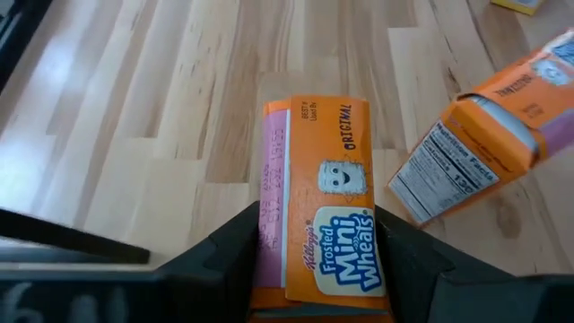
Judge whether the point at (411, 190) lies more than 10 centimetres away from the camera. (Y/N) Y
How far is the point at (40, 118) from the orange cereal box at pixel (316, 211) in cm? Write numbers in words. thirty-three centimetres
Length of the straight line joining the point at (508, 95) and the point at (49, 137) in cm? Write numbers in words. thirty-six centimetres
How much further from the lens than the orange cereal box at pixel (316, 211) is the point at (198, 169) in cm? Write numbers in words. seventeen centimetres
